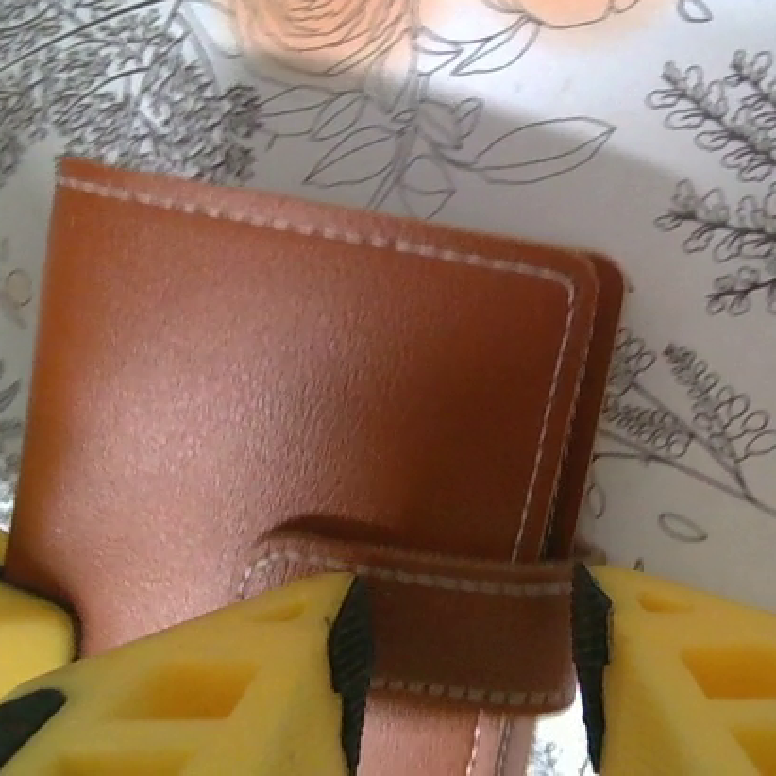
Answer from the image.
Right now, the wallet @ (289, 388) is 3.6 cm from the gripper tips.
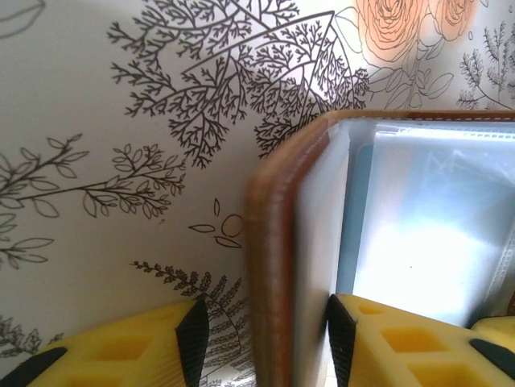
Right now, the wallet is 5.1 cm from the gripper tips.
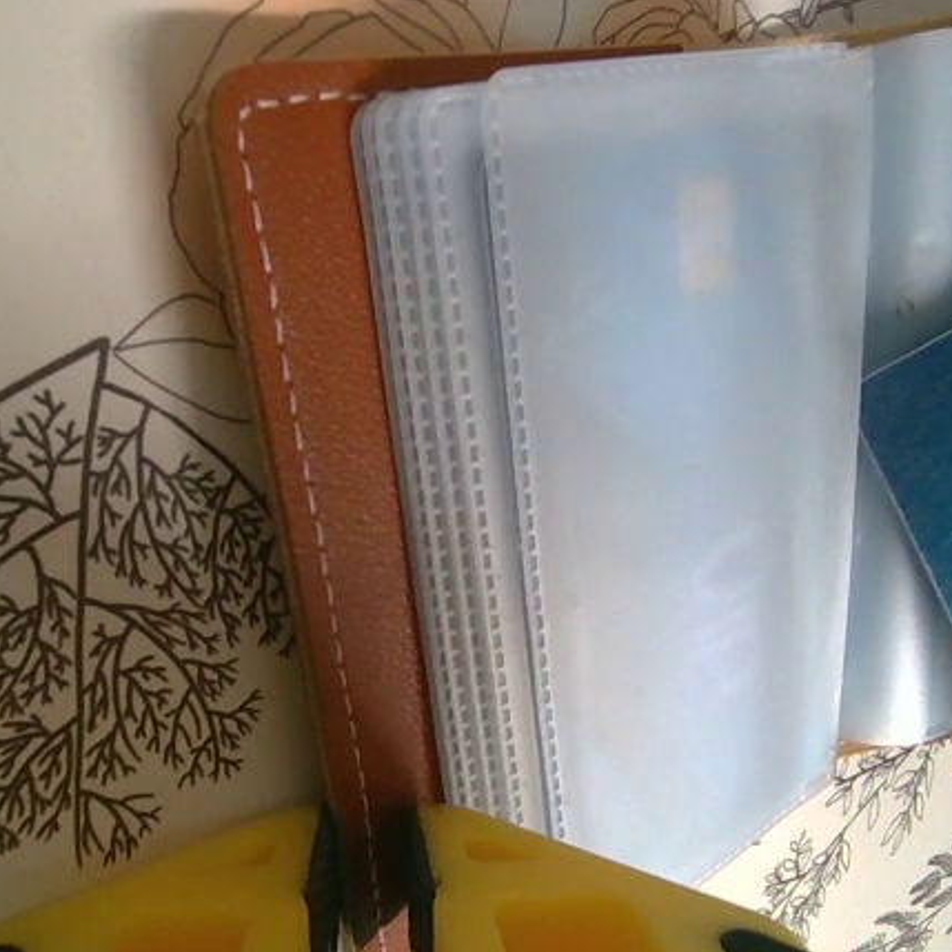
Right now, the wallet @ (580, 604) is 3.5 cm from the gripper tips.
